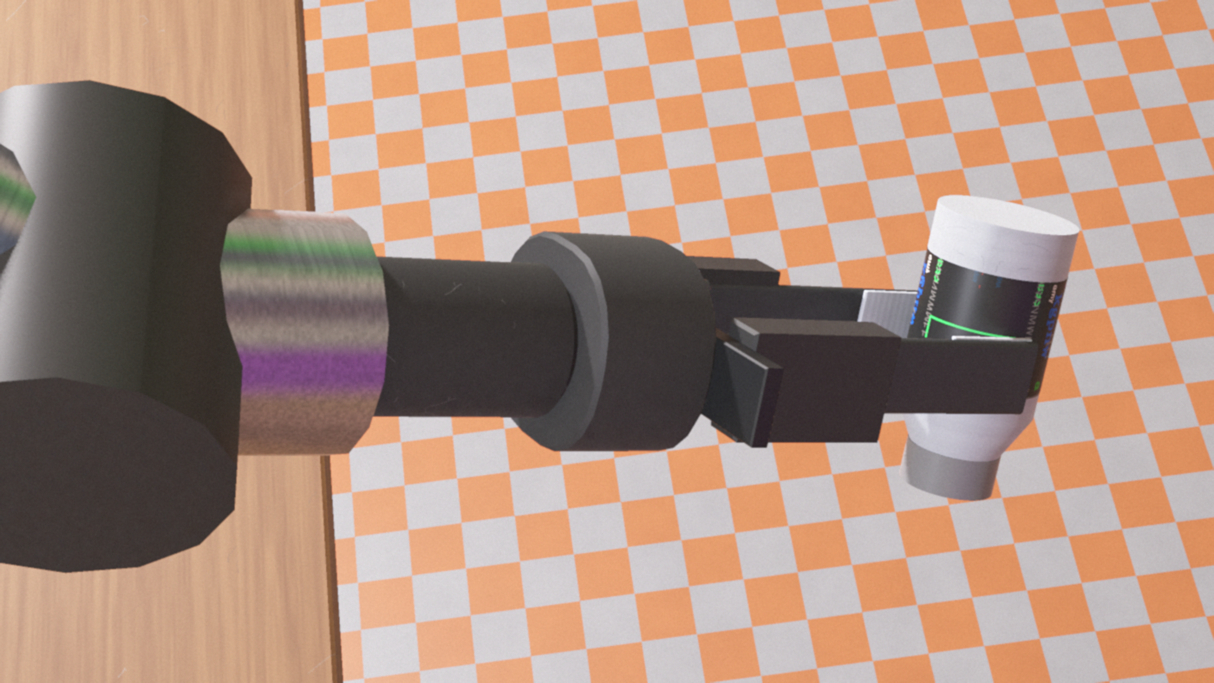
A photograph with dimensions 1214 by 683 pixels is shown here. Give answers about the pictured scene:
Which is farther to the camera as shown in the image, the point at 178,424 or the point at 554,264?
the point at 554,264

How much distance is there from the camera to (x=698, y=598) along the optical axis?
6.727 feet

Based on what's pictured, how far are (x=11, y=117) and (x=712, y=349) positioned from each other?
0.20 m

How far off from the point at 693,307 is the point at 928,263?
0.363 ft

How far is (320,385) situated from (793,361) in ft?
0.45

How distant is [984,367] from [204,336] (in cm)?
25.3

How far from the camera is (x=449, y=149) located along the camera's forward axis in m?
2.39

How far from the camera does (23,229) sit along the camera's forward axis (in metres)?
0.54

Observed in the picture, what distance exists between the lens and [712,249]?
228.9 cm

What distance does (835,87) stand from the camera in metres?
2.41

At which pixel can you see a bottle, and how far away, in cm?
(983, 295), 69.1 cm

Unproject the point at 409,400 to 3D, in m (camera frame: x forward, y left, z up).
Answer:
(0.602, 0.052, -0.015)

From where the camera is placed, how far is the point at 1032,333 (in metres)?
0.70

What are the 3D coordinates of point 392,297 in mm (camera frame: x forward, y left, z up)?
(593, 56, 11)

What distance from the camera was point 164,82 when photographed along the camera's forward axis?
131.0 centimetres

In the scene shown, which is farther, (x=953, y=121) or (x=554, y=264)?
(x=953, y=121)

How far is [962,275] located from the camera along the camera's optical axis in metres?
0.69
